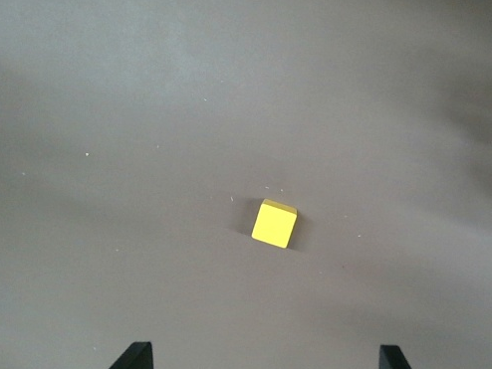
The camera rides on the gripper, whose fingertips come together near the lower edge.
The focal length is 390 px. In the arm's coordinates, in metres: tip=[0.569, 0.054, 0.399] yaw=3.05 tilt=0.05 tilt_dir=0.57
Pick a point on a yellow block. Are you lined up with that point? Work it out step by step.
Yellow block: pixel (276, 217)
Going straight down, the gripper lands at: (295, 219)
Offset right in the image ≈ -0.025 m
Offset up in the image ≈ 0.004 m
Image right, in the arm's axes = (cos(yaw), sin(yaw)) = (cos(3.05), sin(3.05)) = (-0.996, 0.091)
Image up, in the arm's axes = (-sin(yaw), cos(yaw)) = (-0.091, -0.996)
Move = offset right × image right + offset up × image up = -0.025 × (-0.996, 0.091) + 0.004 × (-0.091, -0.996) = (0.025, -0.006) m
New position = tip + move = (0.569, 0.054) + (0.025, -0.006) = (0.594, 0.048) m
Distance to move = √(0.025² + (-0.006)²) = 0.026 m
Lined up (within 0.02 m)? 0.026 ≥ 0.02, so no
